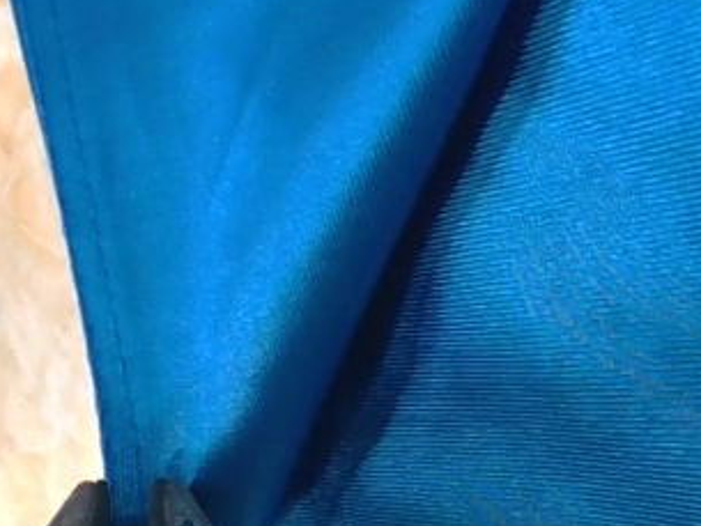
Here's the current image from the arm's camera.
Let me know the depth of the point at x=596, y=327. Use inches.
approximately 4.5 inches
Depth to the point at x=295, y=214, please. Use inches.
approximately 5.2 inches
What depth does the camera see the point at x=410, y=63 at? Use inches.
approximately 4.6 inches
Kindly provide the distance between the point at x=384, y=63 and the point at x=410, y=63. Use inches.
approximately 0.2 inches
